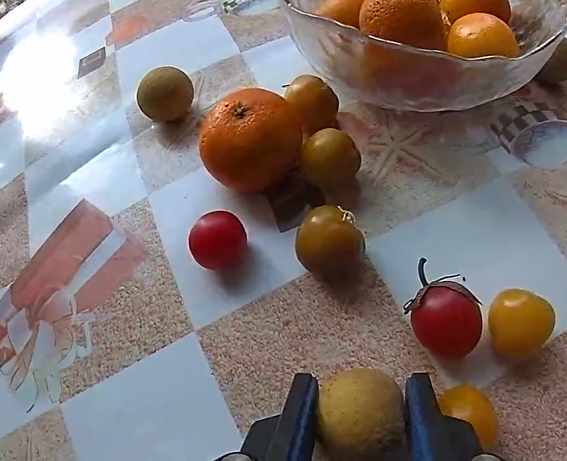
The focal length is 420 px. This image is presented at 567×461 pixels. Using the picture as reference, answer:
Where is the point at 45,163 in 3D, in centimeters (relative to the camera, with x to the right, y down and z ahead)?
(-12.9, -3.8, 19.5)

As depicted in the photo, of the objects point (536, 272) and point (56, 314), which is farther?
point (56, 314)

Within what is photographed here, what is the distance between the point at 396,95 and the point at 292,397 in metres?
0.11

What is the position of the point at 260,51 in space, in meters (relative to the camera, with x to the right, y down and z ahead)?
(-0.015, -0.093, 0.203)

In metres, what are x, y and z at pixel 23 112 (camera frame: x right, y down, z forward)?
(-0.171, -0.079, 0.224)

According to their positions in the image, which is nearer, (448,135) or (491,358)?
(491,358)

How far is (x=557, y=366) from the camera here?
0.367 ft

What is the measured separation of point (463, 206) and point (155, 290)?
0.392ft

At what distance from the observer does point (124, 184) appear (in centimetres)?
17.6

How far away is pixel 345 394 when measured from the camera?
0.10m

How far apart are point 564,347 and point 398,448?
0.07 m

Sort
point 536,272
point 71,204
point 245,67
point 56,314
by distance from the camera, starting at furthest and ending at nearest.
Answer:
1. point 245,67
2. point 71,204
3. point 56,314
4. point 536,272

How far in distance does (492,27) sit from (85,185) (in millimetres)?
192

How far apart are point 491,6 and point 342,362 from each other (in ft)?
0.56

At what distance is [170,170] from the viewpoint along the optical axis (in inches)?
6.90

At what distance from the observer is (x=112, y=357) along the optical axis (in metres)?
0.14

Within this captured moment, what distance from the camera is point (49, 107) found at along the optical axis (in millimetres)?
219

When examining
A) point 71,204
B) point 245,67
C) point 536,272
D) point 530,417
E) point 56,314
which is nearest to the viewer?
point 530,417

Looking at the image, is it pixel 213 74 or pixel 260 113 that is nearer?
pixel 260 113

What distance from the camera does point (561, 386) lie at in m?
0.11

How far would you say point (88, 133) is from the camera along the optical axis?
7.78 inches

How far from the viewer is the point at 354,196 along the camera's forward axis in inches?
6.07

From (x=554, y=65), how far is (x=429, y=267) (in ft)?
0.40
